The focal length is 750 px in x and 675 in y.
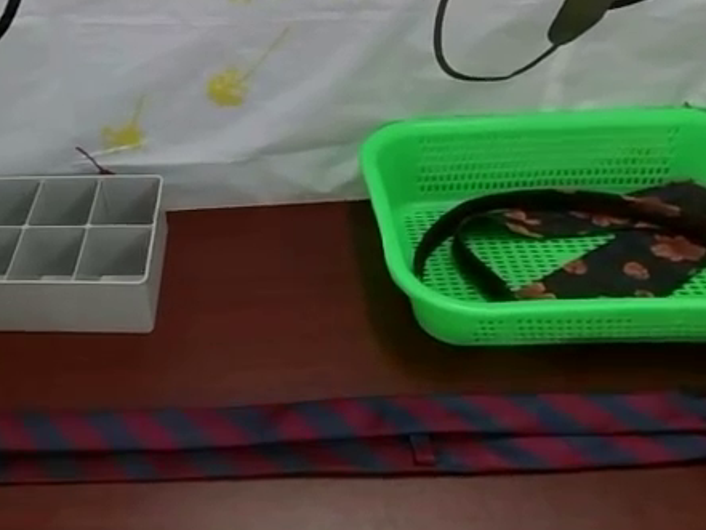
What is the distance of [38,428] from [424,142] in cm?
46.7

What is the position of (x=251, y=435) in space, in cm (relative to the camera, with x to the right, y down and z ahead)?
(-8.0, 14.4, 60.5)

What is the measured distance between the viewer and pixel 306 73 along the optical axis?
0.685m

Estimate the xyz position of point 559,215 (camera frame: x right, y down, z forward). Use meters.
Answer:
(0.195, -0.058, 0.801)

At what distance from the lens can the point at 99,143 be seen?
701 mm

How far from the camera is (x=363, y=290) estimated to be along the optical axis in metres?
0.738

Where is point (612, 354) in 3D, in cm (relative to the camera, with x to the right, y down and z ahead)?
(19.9, 7.3, 68.6)

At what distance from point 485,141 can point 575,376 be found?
0.261 metres

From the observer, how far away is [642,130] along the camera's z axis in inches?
31.65

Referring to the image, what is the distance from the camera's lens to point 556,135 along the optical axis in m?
0.795

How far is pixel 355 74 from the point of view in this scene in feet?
2.297

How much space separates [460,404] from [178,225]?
336 millimetres

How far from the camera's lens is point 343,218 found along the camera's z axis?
2.687 feet

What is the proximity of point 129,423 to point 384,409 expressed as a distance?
0.198 meters

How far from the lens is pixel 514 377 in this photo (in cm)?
65.8

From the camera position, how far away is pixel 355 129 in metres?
0.756
